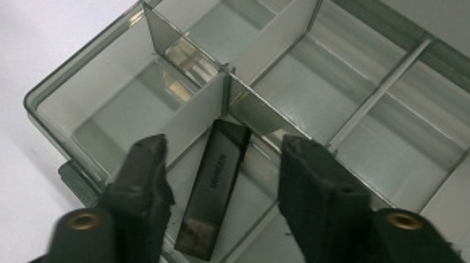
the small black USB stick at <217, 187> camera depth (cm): 15.0
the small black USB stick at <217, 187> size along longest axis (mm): 60
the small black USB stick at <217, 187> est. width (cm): 1.6
